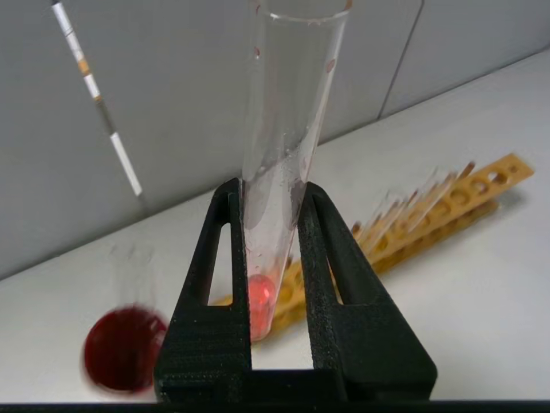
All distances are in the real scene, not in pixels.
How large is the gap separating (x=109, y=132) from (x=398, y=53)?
401 mm

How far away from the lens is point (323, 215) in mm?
113

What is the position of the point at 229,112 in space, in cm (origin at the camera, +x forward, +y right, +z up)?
(45.0, -5.7, 11.5)

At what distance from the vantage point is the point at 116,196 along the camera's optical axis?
0.458 meters

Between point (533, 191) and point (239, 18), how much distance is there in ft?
1.565

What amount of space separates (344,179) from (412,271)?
161 millimetres

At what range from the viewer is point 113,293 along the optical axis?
45.0 centimetres

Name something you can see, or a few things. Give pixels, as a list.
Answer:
- clear tube [290,85]

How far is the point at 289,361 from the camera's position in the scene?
1.369 feet

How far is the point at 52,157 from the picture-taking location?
1.193 feet

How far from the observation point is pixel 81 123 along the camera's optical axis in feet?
1.151

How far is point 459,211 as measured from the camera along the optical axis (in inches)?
17.15

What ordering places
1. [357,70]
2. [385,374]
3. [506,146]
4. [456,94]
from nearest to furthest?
[385,374], [357,70], [506,146], [456,94]

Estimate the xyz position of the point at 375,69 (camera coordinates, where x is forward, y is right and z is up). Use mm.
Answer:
(528, 139, 192)

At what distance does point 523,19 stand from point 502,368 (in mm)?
542

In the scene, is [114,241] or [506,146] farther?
[506,146]

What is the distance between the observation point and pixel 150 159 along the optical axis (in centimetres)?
44.2
